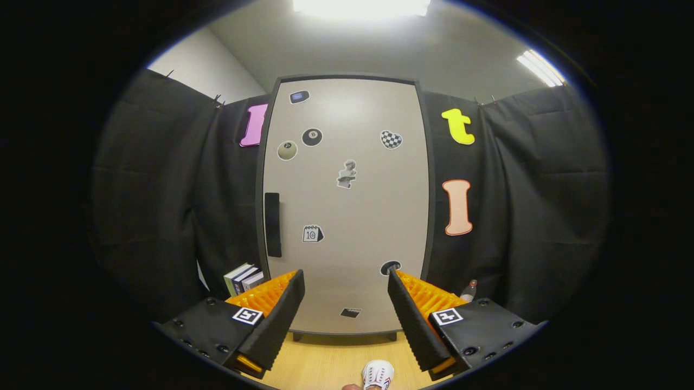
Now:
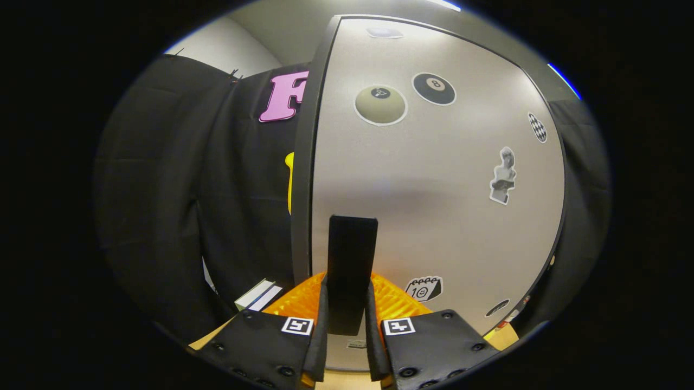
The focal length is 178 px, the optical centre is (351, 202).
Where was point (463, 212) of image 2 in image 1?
[323, 192]
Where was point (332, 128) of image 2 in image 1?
[269, 163]
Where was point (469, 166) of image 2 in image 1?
[324, 172]
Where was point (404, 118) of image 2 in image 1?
[296, 156]
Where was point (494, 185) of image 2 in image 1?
[339, 179]
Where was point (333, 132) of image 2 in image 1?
[270, 165]
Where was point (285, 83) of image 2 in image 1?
[258, 113]
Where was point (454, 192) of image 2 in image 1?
[317, 184]
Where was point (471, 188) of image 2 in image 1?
[326, 182]
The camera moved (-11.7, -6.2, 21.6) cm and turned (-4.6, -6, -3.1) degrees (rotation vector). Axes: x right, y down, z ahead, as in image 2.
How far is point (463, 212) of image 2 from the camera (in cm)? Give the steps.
Same point in image 1: (323, 192)
Lens distortion: too large to triangulate
Depth ~ 13.5 cm
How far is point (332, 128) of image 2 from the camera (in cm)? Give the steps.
Same point in image 1: (269, 163)
Lens distortion: too large to triangulate
Depth ~ 13.4 cm
